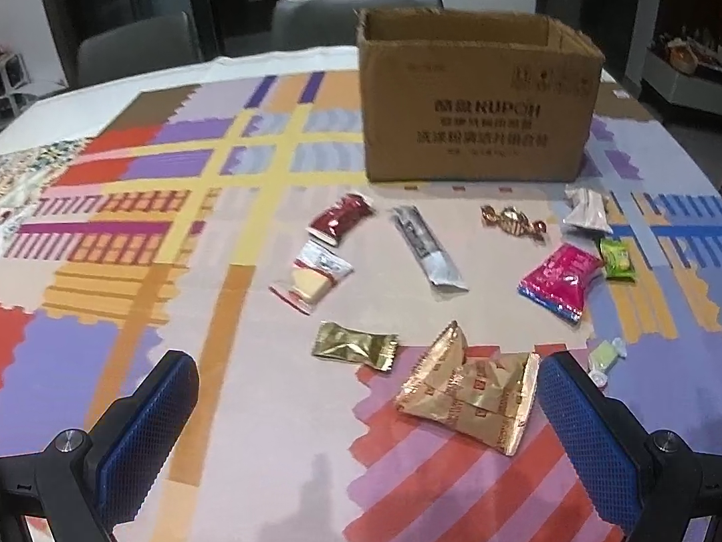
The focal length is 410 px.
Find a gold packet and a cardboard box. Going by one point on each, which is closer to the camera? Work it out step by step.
Gold packet: at (337, 342), depth ≈ 28.7 cm
Cardboard box: at (463, 95), depth ≈ 35.2 cm
Comparison: 28.7 < 35.2
Answer: gold packet
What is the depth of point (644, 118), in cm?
53.6
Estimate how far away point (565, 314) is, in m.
0.29
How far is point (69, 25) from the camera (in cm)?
142.4
